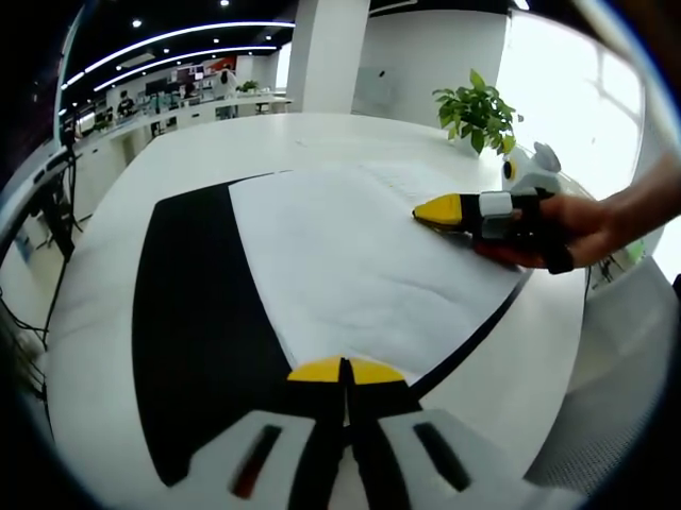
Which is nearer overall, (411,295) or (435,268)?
(411,295)

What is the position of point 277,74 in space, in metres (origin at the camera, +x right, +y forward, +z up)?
(-1.954, 4.827, 5.364)

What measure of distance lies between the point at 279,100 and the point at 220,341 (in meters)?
2.532

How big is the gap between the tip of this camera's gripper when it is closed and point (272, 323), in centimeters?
5.4

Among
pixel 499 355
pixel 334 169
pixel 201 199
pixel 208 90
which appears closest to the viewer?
pixel 499 355

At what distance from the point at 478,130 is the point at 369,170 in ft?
2.177

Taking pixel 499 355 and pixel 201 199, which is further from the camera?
pixel 201 199

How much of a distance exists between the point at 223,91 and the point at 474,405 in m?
4.722

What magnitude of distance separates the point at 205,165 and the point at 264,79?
7.359m

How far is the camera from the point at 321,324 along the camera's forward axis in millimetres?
138

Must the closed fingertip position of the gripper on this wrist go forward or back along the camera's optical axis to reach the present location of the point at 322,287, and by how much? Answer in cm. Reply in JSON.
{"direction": "forward", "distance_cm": 4.5}

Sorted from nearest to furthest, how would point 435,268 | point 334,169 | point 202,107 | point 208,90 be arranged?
point 435,268
point 334,169
point 202,107
point 208,90

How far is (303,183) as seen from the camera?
0.921 ft

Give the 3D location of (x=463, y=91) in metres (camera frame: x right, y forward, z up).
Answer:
(0.481, 0.620, 0.656)

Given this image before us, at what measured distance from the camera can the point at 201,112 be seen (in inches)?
57.62

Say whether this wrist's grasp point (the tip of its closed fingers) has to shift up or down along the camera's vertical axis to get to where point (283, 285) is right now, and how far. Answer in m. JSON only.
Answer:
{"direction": "up", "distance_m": 0.037}

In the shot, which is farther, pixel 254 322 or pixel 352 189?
pixel 352 189

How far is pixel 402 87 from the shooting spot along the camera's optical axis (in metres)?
2.342

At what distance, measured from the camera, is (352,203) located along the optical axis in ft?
0.825

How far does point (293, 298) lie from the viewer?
15.1cm

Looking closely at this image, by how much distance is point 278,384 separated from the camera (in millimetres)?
106

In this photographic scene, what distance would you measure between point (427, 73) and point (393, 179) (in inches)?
114.99

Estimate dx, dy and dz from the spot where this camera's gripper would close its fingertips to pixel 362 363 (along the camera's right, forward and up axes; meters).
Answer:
(0.006, -0.015, 0.005)

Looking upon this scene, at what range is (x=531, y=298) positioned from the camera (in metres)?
0.183

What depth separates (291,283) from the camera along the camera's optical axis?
160mm

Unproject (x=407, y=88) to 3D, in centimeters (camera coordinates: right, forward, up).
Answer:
(85.5, 230.4, 223.9)

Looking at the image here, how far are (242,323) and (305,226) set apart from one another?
11.2 centimetres
